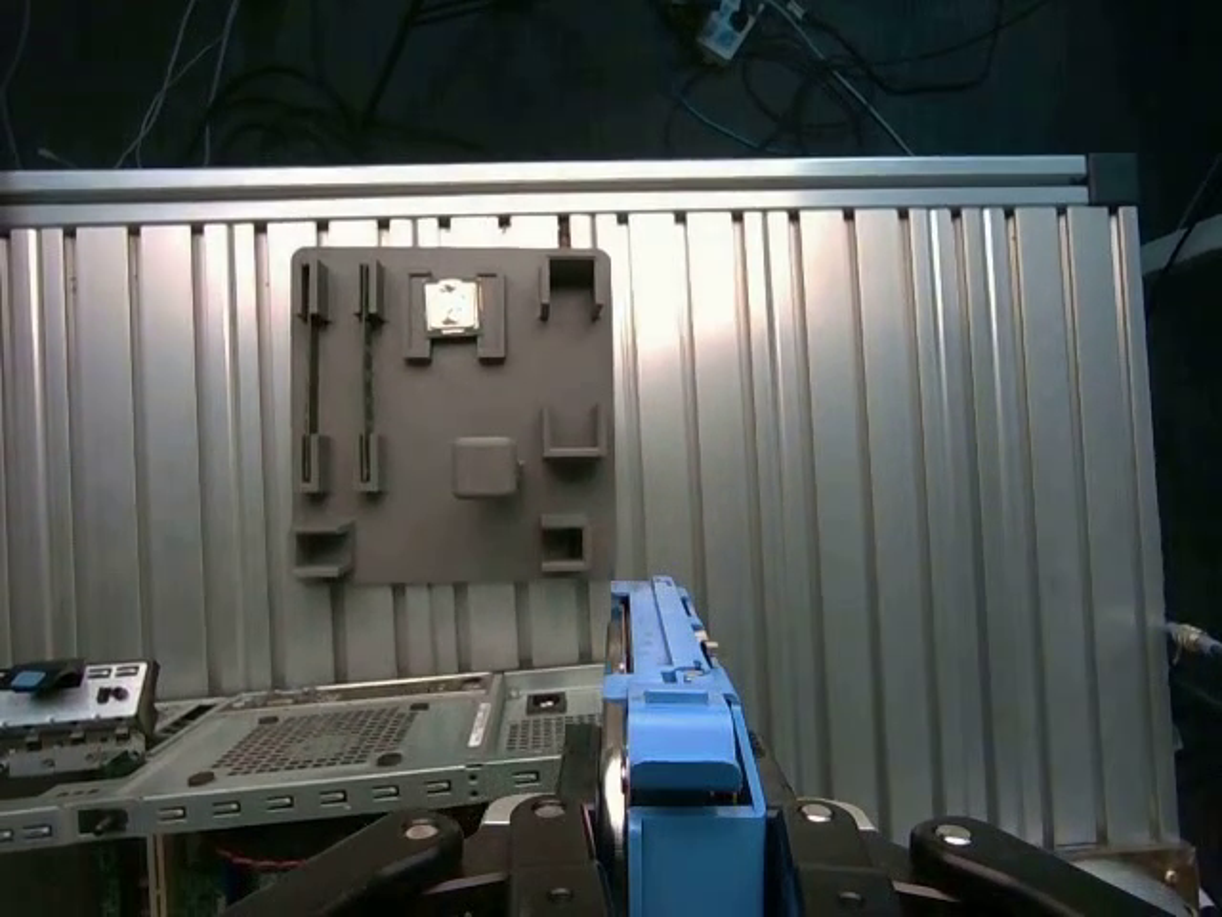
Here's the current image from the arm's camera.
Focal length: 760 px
Q1. Seen from the wrist camera, is moving the grey fixture plate at x=449, y=413 toward the disk a move to the right or to the left?
A1. Right

Q2. Which way does the disk need to move relative to the camera to reach the grey fixture plate at x=449, y=413, farther or closer?
A2. Farther

Q3. With the gripper fingers opening to 80 millimeters, is the grey fixture plate at x=449, y=413 narrow enough to fit between them? Reply YES or NO.
A3. NO

